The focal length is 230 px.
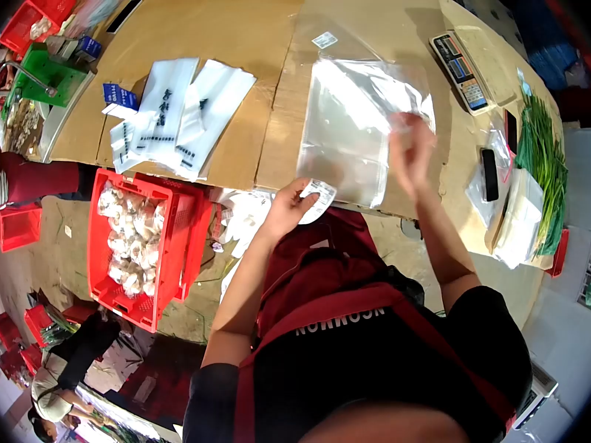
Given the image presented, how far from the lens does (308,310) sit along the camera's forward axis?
0.852 feet

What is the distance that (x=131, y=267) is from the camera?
861 millimetres

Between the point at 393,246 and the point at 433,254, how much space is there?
1256mm

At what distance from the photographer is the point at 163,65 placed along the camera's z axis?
423 mm

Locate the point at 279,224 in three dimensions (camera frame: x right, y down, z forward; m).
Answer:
(-0.027, 0.005, 0.383)

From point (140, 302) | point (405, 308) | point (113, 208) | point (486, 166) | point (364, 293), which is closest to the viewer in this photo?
point (405, 308)

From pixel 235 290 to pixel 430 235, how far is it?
0.35m

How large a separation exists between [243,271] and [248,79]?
1.385 feet

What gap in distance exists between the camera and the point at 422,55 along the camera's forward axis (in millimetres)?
457

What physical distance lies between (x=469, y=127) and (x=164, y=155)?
0.87 metres

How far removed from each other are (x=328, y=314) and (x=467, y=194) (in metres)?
0.60

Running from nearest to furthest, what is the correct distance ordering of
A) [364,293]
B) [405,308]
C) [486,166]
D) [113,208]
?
[405,308]
[364,293]
[486,166]
[113,208]

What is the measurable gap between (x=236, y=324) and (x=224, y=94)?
48.2 centimetres

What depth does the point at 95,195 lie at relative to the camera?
669 millimetres

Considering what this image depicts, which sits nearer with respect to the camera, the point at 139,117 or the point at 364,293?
the point at 364,293

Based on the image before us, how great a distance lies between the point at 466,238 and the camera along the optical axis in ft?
1.84

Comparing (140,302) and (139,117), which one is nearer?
(139,117)

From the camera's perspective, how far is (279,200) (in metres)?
0.39

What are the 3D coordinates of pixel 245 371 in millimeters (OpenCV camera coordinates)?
(-54, 168, 209)

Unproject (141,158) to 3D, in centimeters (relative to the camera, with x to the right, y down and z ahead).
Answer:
(-38.3, -15.9, 45.3)

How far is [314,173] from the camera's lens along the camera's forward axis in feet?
1.64

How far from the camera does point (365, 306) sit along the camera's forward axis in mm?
242

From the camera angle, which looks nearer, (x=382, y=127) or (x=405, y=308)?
(x=405, y=308)
